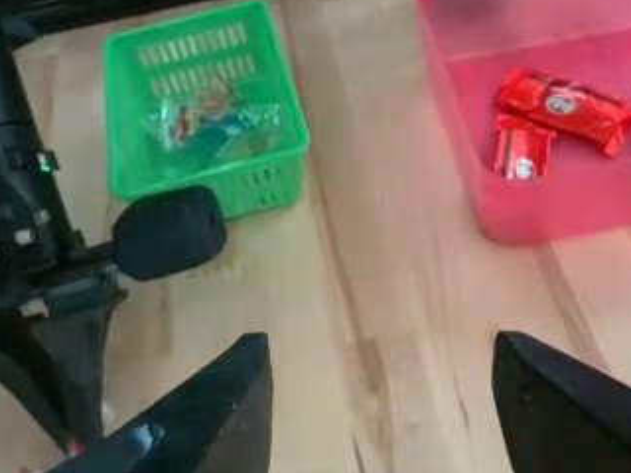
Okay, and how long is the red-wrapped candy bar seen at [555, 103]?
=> ~83 mm
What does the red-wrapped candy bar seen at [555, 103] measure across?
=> ~33 mm
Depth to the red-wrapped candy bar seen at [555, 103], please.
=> ~400 mm
